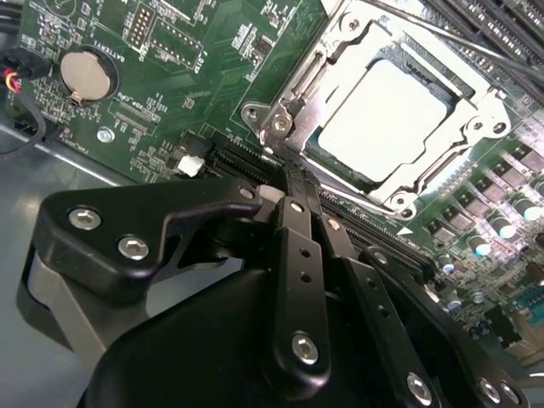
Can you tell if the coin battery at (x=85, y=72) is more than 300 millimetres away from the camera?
no
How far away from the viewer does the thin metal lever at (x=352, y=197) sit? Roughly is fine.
The camera is 168 millimetres from the thin metal lever at (x=352, y=197).
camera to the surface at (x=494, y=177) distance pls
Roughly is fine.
About 159 millimetres.
